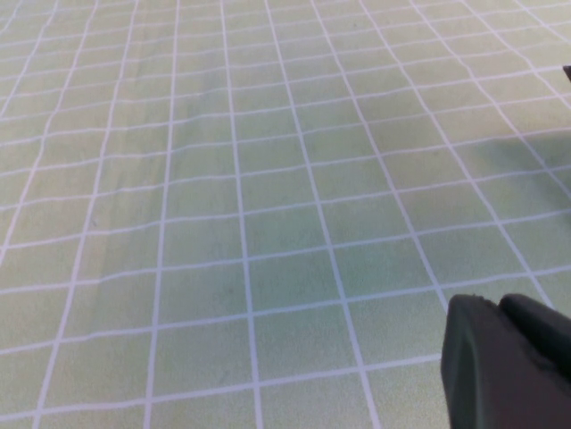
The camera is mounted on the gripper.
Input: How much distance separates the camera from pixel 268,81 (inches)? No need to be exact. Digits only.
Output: 18
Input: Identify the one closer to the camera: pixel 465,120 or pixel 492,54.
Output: pixel 465,120
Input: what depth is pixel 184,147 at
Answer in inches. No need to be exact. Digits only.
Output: 16
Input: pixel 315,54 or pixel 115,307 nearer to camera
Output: pixel 115,307
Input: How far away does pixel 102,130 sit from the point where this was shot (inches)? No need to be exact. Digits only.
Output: 17
